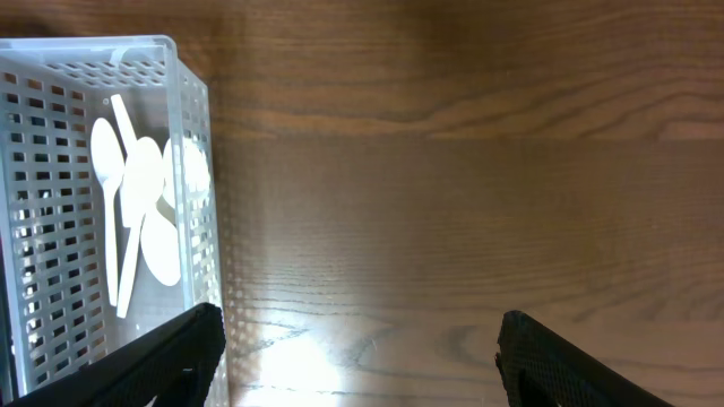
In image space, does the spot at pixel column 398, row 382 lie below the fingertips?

yes

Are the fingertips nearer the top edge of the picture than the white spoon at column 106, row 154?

no

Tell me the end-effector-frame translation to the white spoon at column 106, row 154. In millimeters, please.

219 mm left, 22 mm down and 230 mm forward

